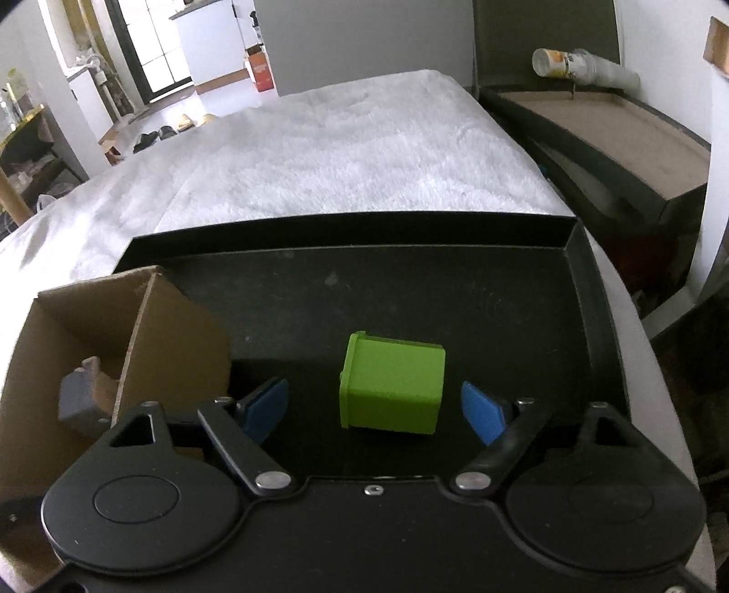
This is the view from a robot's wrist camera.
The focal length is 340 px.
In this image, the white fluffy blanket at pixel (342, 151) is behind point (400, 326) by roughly 0.129m.
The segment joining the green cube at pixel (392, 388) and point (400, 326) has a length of 0.067m.
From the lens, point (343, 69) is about 1.137m away.
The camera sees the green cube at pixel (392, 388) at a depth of 0.141m.
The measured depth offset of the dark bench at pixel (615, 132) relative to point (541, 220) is 0.160m.
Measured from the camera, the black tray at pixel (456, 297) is 0.211m away.
